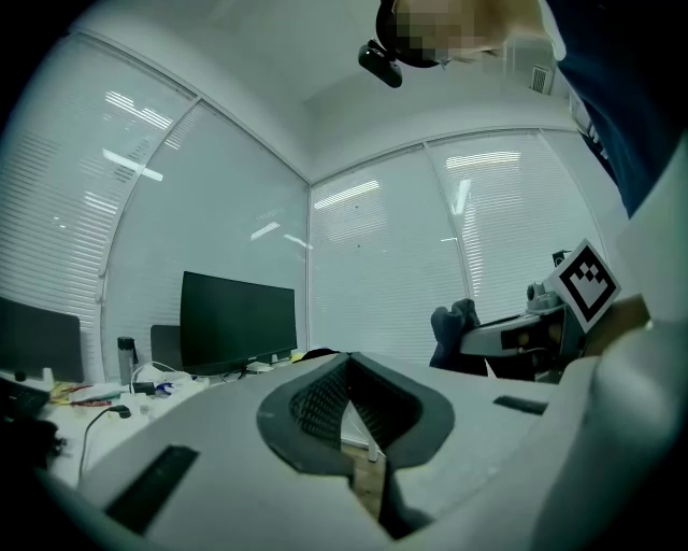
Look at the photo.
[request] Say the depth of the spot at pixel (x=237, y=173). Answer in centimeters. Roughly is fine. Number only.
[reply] 87
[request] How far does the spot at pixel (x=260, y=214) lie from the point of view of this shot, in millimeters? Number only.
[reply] 1042
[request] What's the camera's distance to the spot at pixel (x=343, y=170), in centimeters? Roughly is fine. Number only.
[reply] 146
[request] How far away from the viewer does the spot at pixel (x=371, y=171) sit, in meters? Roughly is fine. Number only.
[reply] 1.32
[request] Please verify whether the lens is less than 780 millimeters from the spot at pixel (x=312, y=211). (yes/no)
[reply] no
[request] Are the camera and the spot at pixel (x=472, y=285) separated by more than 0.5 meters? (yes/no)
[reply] yes
